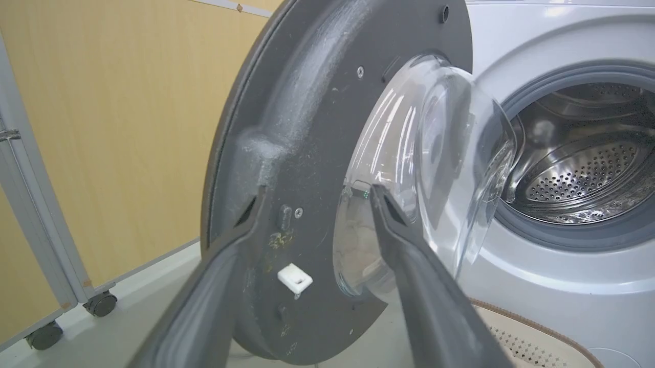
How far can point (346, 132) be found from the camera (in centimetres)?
18.1

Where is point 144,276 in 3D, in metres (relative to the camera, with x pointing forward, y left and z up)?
(0.762, 0.567, -0.306)

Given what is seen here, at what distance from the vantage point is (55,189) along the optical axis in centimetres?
53.0

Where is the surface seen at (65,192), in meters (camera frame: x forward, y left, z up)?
(0.546, 0.601, -0.031)

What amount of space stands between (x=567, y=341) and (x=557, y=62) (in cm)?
54.5

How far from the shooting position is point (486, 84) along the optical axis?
0.460 metres

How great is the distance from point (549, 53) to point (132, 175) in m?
0.950

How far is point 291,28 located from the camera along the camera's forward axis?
0.147 metres

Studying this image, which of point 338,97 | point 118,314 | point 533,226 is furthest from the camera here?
point 118,314

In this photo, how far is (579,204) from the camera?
2.255 ft

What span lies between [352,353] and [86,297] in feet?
2.317

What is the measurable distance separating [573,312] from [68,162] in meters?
1.135

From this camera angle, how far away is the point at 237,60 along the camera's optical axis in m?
0.820

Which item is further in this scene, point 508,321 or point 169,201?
point 169,201

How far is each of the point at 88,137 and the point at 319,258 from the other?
676 millimetres

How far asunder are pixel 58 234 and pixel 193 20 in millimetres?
648

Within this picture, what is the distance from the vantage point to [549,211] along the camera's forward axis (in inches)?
29.61

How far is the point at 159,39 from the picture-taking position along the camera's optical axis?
24.82 inches

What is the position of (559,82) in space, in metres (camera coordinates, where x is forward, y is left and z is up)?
(0.400, -0.394, 0.163)

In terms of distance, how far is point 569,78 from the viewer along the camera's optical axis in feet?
1.287

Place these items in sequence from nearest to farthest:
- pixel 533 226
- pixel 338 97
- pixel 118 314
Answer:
pixel 338 97 < pixel 533 226 < pixel 118 314

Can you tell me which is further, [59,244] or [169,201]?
[169,201]
